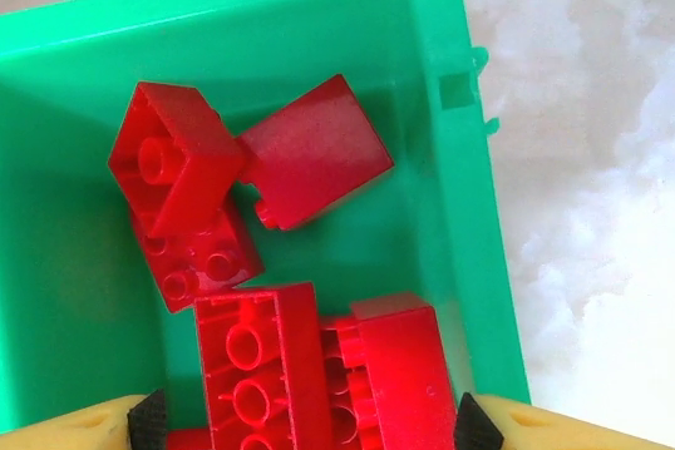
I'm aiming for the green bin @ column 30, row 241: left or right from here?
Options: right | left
left
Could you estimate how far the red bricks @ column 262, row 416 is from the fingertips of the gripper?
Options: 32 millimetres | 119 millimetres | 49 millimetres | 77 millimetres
49 millimetres
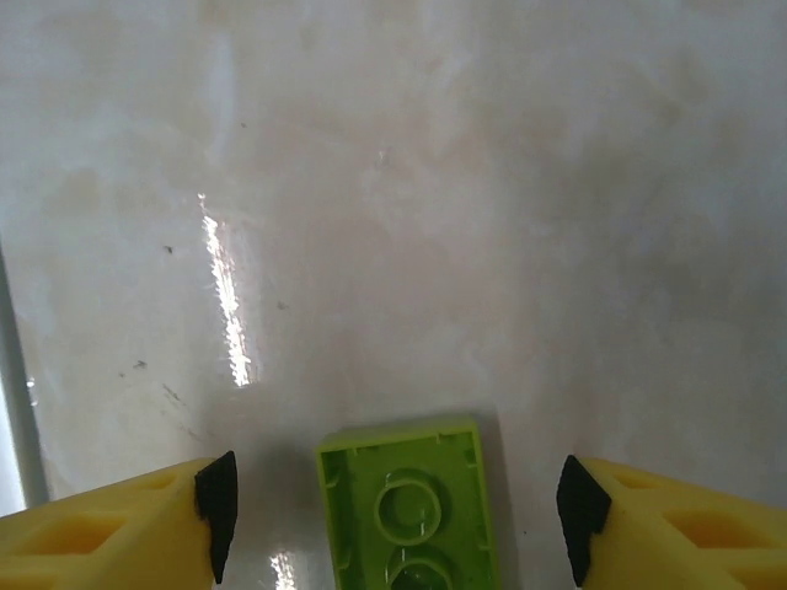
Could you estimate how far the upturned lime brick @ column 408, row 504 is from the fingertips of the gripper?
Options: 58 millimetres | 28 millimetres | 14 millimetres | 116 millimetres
14 millimetres
